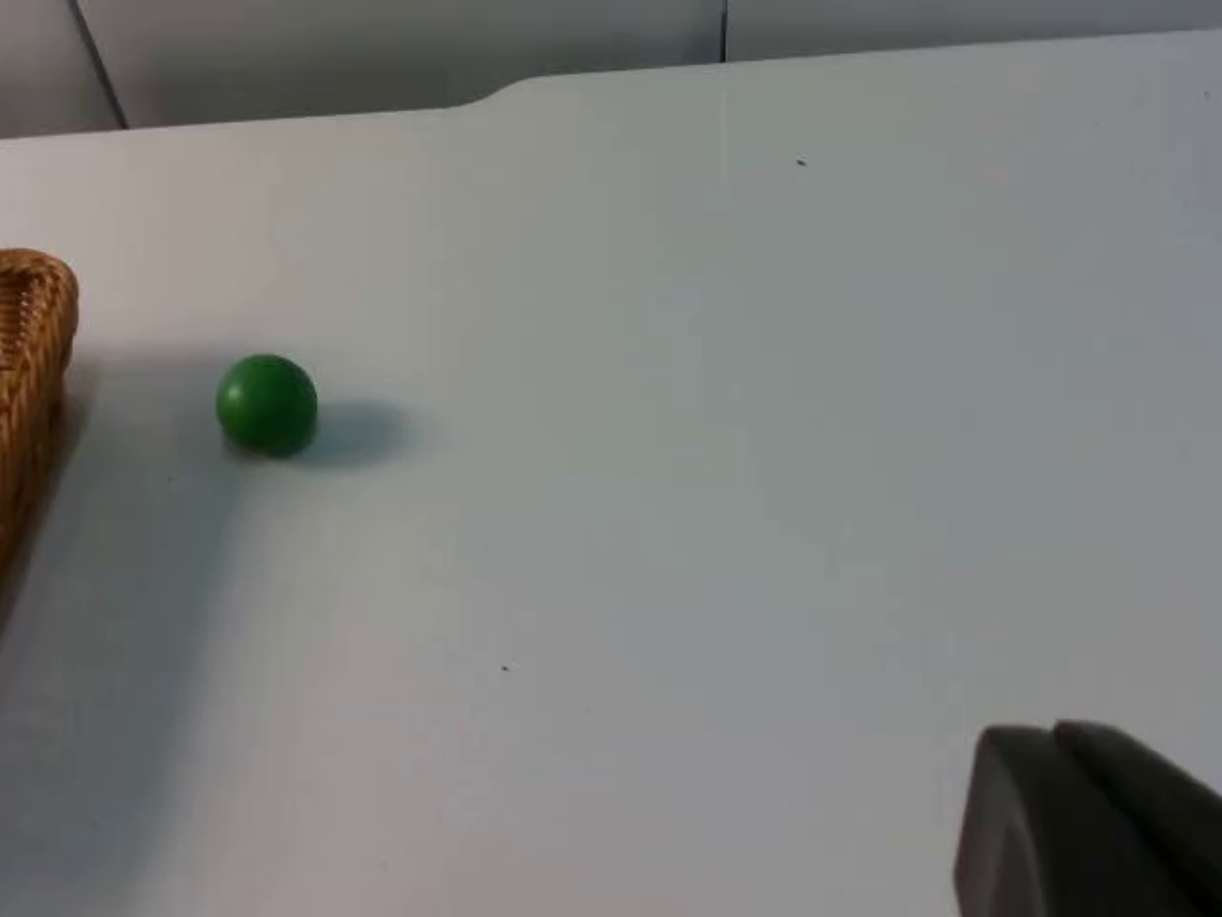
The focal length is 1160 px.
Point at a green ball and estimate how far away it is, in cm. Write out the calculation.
Position in the image: (264, 396)
Endpoints: (266, 356), (266, 453)
Span in the image = 453 - 356 = 97 px
Real span ≈ 4.3 cm
Depth = focal length * real span / span in the image = 1160 * 4.3 / 97 = 51.4 cm
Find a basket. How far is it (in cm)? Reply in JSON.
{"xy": [35, 281], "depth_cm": 52.7}
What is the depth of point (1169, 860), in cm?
9.4
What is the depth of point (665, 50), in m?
0.77
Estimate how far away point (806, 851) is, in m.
0.39
